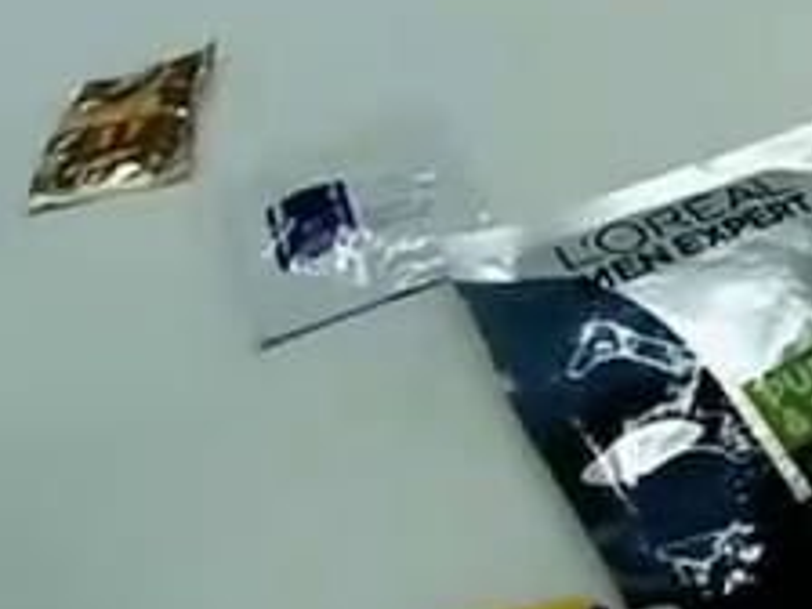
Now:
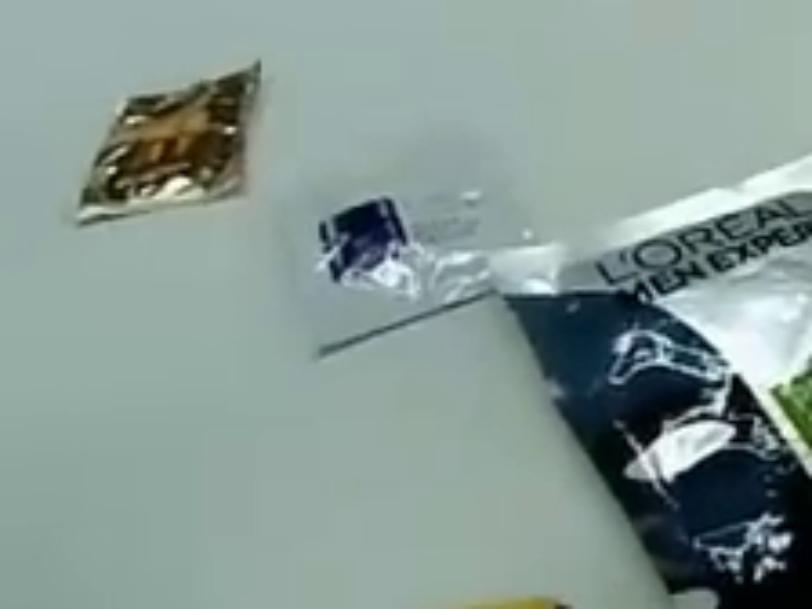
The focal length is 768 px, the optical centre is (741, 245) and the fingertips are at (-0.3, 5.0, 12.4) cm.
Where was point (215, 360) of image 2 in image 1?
[158, 355]
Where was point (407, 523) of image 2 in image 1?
[350, 531]
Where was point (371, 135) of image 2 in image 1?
[327, 115]
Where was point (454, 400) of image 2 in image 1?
[403, 396]
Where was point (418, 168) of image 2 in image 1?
[372, 147]
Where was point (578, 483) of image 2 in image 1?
[531, 488]
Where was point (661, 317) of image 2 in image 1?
[624, 305]
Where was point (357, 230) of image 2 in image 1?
[305, 214]
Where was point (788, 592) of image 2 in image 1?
[758, 607]
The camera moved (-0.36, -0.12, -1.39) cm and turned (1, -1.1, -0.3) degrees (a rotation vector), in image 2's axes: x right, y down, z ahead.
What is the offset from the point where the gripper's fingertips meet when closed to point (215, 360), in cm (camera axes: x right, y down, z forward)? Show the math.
Same point in image 1: (158, 355)
Lens distortion: too large to triangulate
Estimated depth ≈ 15.6 cm
Right of the camera ≈ -13.0 cm
Down from the camera ≈ 2.9 cm
Offset = (right, down, depth) - fingertips = (-13.0, 2.9, 15.6) - (-0.3, 5.0, 12.4) = (-12.7, -2.1, 3.2) cm
Between the fingers? no
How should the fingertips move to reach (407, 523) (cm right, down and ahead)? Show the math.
Same point in image 1: (350, 531)
Lens distortion: too large to triangulate
Estimated depth ≈ 14.2 cm
Right of the camera ≈ -7.0 cm
Down from the camera ≈ 5.8 cm
Offset = (right, down, depth) - fingertips = (-7.0, 5.8, 14.2) - (-0.3, 5.0, 12.4) = (-6.7, 0.8, 1.8) cm
Between the fingers? no
